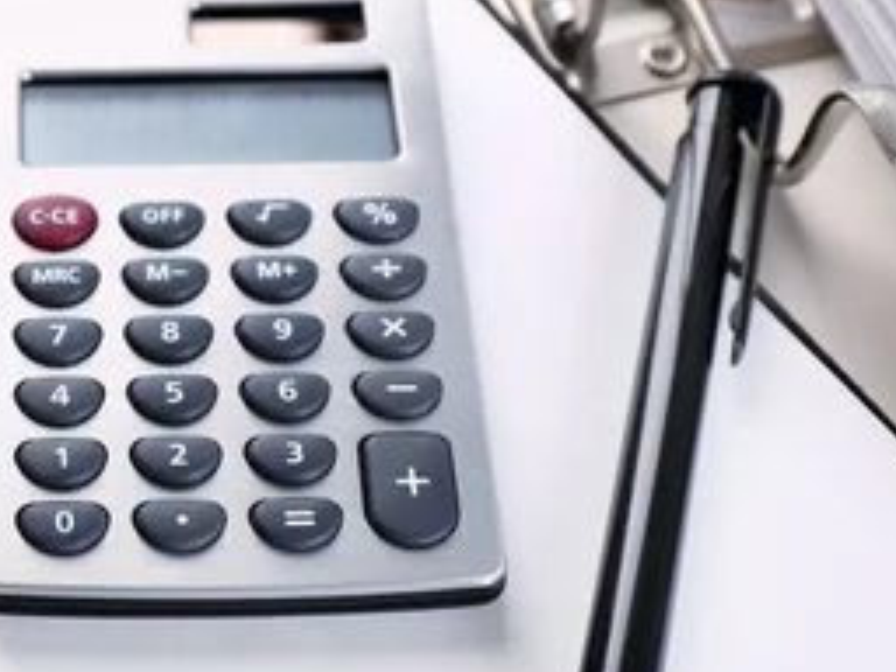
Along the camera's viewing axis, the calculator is 38.5 cm out.
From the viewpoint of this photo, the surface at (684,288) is 38.3 cm away.
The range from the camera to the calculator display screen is 40.4 cm.
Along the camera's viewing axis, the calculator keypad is 37.5 cm out.
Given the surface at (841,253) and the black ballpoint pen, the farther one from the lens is the surface at (841,253).
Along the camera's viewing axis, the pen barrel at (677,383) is 37.5 cm out.
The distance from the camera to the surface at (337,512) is 36.8 cm.
